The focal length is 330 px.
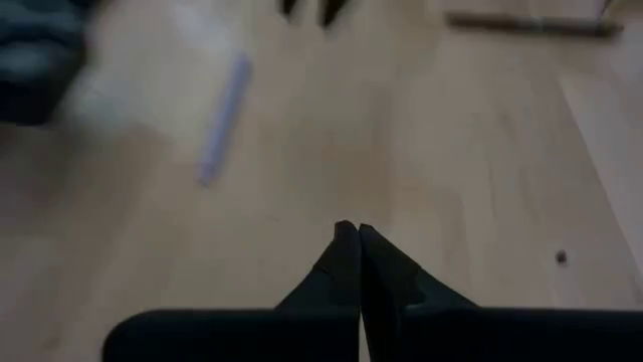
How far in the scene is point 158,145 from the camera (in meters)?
0.254

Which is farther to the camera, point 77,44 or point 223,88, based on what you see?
point 223,88

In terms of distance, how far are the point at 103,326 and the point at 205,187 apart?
0.099 meters

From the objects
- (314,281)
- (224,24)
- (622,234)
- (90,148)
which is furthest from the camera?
(224,24)

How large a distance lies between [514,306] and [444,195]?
0.073 m

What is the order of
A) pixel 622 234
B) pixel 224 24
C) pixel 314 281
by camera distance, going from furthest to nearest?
pixel 224 24
pixel 622 234
pixel 314 281

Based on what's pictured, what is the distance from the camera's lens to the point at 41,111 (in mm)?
209

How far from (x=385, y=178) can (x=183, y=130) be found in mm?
165

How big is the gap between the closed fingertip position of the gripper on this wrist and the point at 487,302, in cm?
10.9

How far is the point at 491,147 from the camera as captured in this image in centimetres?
22.8

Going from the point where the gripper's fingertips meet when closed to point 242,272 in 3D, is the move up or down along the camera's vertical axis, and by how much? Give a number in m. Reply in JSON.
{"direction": "down", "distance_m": 0.033}

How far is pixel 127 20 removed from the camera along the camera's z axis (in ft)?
1.205

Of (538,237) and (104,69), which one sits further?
(104,69)

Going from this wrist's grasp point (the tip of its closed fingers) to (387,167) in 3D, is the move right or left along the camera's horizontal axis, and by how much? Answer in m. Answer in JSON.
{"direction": "right", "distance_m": 0.034}

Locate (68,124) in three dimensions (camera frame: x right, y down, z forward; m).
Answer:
(-0.218, -0.051, 0.275)

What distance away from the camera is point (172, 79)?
0.980 feet

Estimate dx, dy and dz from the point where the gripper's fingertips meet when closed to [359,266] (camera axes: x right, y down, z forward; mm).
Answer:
(-2, 0, -35)

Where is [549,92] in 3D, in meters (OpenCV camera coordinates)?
(0.178, -0.072, 0.254)

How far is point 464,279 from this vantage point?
180 mm

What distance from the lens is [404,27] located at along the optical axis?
0.317m

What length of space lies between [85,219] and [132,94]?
0.128m

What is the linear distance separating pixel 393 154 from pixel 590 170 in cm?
12.8

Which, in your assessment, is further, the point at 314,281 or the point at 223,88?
the point at 223,88

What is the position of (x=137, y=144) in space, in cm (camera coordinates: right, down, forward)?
(-14.8, -3.1, 25.6)

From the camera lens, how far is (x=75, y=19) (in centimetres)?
22.5

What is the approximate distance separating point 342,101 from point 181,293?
0.593 feet

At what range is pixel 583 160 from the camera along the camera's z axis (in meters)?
0.217
